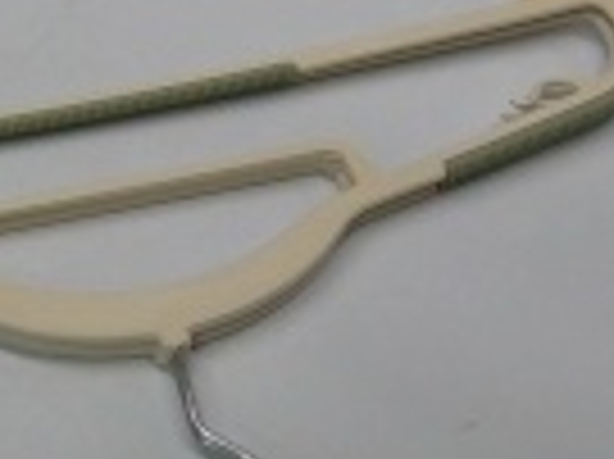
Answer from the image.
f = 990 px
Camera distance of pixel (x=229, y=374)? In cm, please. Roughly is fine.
approximately 27 centimeters
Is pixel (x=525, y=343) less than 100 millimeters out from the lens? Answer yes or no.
no
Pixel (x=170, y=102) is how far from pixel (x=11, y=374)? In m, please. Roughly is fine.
approximately 0.13 meters
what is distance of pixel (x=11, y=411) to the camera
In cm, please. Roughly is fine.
approximately 26 centimeters
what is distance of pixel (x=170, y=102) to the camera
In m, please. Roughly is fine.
approximately 0.37 meters
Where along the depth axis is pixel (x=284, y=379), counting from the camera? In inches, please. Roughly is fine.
approximately 11 inches
